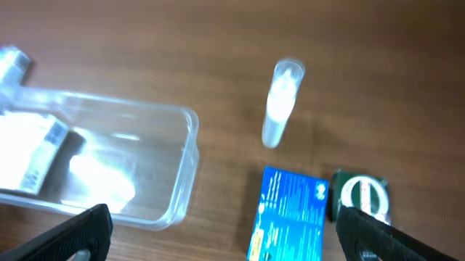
To grasp the blue box at [286, 239], the jaws have to slide right.
The arm brings its fingertips to the bottle at [289, 69] by translating the gripper 5.9 centimetres to the right, 2.8 centimetres up and 17.3 centimetres forward.
Counting only the direction the gripper points, the blue box at [286, 239] is ahead of the jaw tips by 11.6 centimetres.
The off-center distance of the container at [126, 160] from the gripper centerline is 15.4 centimetres to the left.
The camera depth at the container at [126, 160] is 34.6 centimetres.
